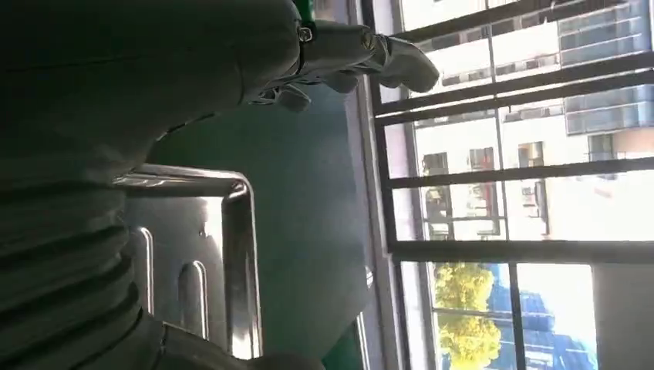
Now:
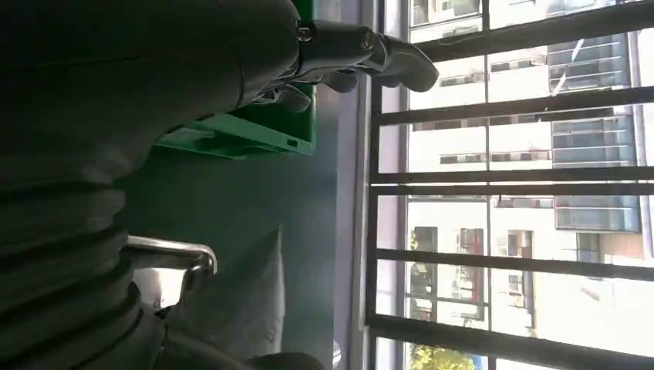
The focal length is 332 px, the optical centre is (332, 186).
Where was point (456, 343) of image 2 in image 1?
[476, 256]
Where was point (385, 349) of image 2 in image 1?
[410, 272]
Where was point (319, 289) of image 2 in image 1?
[344, 218]
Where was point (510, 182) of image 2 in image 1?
[517, 91]
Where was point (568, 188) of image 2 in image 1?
[579, 88]
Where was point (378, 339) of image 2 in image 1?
[402, 264]
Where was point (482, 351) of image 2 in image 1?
[501, 259]
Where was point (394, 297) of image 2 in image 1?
[412, 224]
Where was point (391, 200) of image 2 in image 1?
[398, 130]
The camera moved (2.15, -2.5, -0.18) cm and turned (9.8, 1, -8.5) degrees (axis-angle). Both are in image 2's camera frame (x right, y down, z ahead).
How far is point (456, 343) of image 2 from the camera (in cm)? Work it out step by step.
Same point in image 1: (476, 256)
Lens distortion: small
Without the rotation = (476, 256) rotated by (-9.8, -1, 8.5) degrees = (461, 339)
Disparity in x = 461 − 456 = 5 px, too small to triangulate
Depth by eye ≈ 219.8 cm
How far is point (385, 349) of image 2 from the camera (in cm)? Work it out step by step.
Same point in image 1: (410, 272)
Lens distortion: small
Without the rotation = (410, 272) rotated by (-9.8, -1, 8.5) degrees = (390, 347)
Disparity in x = 390 − 385 = 5 px, too small to triangulate
Depth by eye ≈ 245.7 cm
